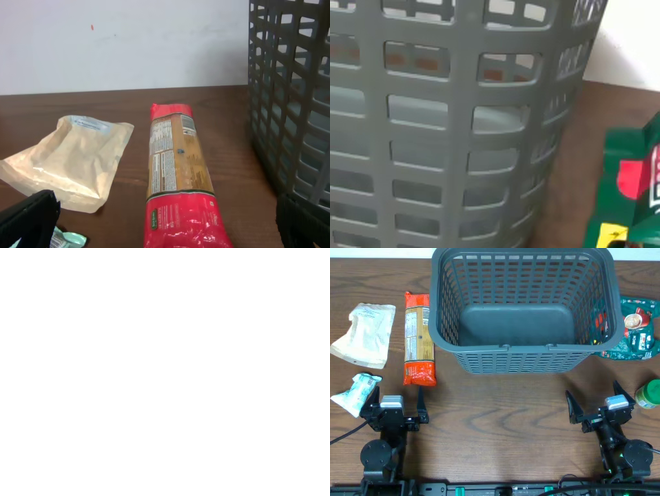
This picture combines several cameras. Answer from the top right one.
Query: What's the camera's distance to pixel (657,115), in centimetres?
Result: Pixel (657,115) appears at a camera distance of 43.1 centimetres.
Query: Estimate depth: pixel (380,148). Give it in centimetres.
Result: Measured from the camera, pixel (380,148) is 17.0 centimetres away.
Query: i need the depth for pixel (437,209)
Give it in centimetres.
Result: Relative to the camera, pixel (437,209) sits at a depth of 19.0 centimetres.
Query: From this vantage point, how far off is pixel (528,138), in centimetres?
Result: From where the picture was taken, pixel (528,138) is about 17.3 centimetres away.
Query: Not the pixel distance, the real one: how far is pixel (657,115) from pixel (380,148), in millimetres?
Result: The distance separating pixel (657,115) and pixel (380,148) is roughly 335 millimetres.
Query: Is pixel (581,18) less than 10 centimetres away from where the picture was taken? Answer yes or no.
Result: No
